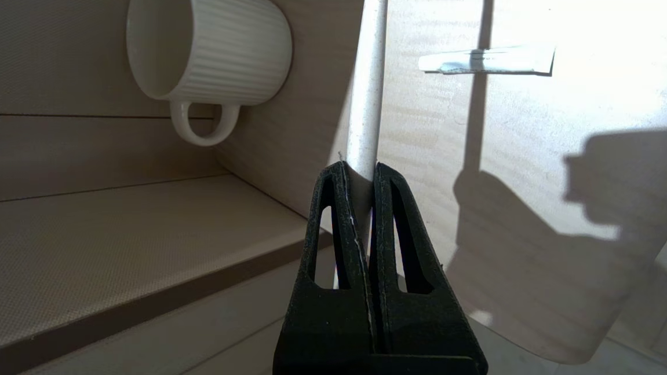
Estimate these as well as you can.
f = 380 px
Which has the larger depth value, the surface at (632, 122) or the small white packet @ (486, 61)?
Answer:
the small white packet @ (486, 61)
